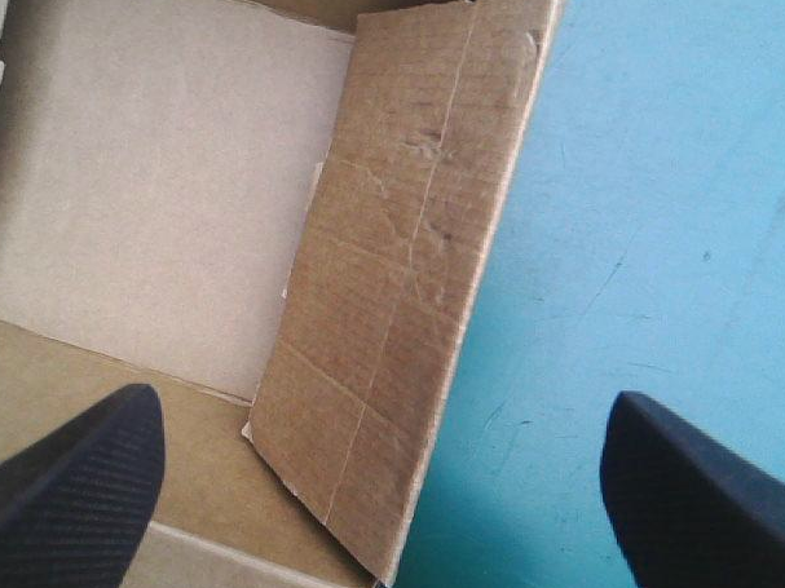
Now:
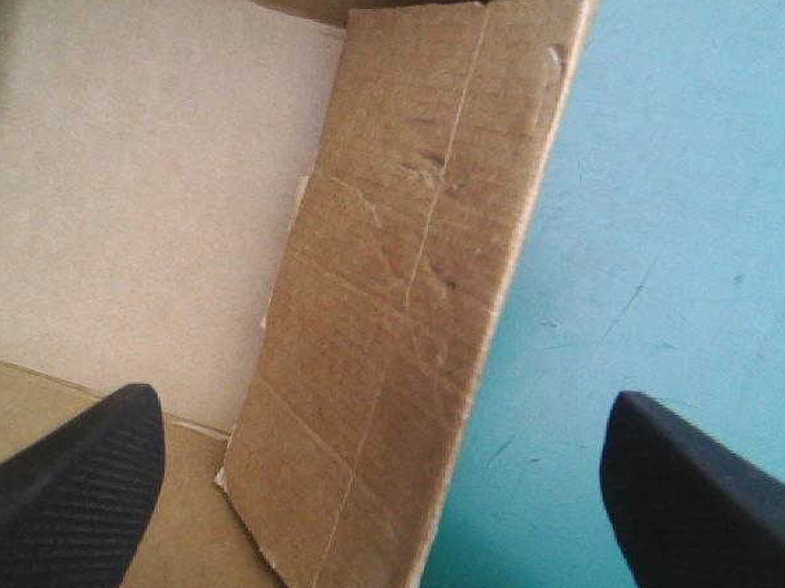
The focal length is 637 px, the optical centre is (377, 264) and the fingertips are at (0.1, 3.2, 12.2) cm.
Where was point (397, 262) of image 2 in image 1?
[402, 224]
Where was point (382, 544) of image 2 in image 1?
[390, 457]
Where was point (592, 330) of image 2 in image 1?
[577, 303]
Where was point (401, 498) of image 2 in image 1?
[406, 416]
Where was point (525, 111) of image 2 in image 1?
[507, 87]
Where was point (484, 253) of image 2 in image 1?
[474, 208]
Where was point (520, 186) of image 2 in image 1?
[503, 149]
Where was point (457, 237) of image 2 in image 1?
[451, 197]
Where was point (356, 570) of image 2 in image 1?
[367, 482]
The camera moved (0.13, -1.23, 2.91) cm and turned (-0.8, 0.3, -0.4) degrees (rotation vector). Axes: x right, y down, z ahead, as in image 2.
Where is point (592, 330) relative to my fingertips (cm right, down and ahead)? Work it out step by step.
Same point in image 1: (577, 303)
Lens distortion: small
With the camera's turn undone = (577, 303) rotated by (0.8, -0.3, 0.4) degrees = (573, 295)
Shift in y = 295 − 330 = -35 px
Pixels from centre = 295 − 264 = 31 px
Depth = (focal length × move down − pixels from centre × move ahead) ÷ shift = (637 × (-1.23) − 31 × 2.91) ÷ (-35) = (-783.51 − 90.21) ÷ (-35) = -873.72 ÷ (-35) = 25.0 cm
Right of the camera = (x − centre x) × depth ÷ focal length = (592 − 377) × 25.0 ÷ 637 = 8.4 cm
Down from the camera = (y − centre y) × depth ÷ focal length = (330 − 264) × 25.0 ÷ 637 = 2.6 cm
Offset = (right, down, depth) − fingertips = (8.4, 2.6, 25.0) − (0.1, 3.2, 12.2) = (8.3, -0.6, 12.8) cm
If I closed now, would that point be between the fingertips? no
